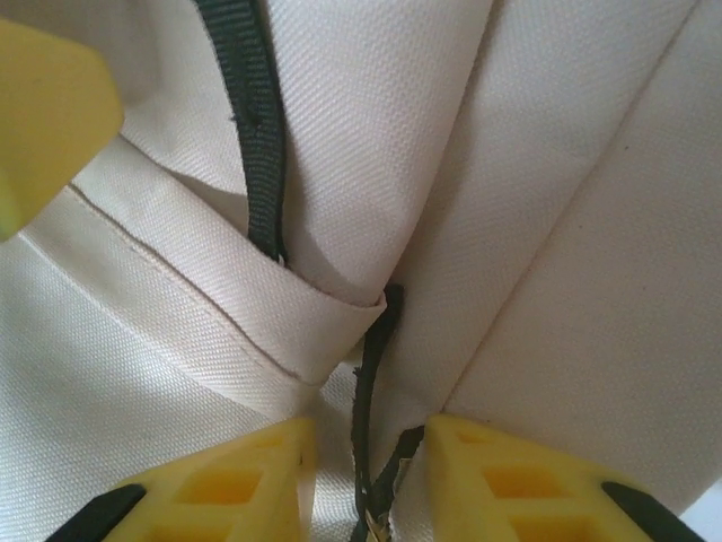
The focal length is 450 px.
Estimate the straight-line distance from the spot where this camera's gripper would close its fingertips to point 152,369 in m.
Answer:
0.055

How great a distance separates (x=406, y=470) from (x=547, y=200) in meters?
0.060

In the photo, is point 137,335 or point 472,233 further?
point 137,335

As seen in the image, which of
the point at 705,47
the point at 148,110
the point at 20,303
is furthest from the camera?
the point at 20,303

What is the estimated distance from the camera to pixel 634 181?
2.90 inches

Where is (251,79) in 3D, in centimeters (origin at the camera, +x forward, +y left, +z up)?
(7.2, 1.8, 3.2)

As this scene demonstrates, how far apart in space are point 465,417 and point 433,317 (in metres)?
0.021

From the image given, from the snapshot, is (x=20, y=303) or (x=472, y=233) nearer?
(x=472, y=233)

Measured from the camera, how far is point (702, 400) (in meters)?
0.075

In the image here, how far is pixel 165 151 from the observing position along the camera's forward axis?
9.4cm

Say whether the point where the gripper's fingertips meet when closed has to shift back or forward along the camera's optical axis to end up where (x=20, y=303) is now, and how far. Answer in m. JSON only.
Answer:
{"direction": "forward", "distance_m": 0.021}

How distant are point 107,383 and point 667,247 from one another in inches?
4.86

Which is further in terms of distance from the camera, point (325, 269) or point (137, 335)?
point (137, 335)

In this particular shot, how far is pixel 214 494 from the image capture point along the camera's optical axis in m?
0.071

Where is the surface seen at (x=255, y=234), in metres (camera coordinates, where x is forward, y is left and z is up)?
(0.087, 0.020, 0.008)

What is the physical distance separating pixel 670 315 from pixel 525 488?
3.9 cm

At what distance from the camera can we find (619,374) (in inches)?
3.09

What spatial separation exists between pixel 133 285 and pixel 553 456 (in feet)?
0.296

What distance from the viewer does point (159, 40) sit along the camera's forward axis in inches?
3.47

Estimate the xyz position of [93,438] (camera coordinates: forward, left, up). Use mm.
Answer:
(109, 66, -40)

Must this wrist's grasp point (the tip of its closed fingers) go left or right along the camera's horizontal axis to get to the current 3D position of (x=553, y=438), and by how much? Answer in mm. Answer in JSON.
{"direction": "right", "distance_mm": 33}

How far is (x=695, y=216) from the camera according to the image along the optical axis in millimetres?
72

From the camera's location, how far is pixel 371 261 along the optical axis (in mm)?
79

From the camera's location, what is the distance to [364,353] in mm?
91

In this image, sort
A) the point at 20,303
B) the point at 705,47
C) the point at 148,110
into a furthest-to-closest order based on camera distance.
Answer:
the point at 20,303 → the point at 148,110 → the point at 705,47

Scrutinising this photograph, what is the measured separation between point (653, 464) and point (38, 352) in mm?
139

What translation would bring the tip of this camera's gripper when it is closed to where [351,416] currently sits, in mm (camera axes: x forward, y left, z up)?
(2, 4, 4)
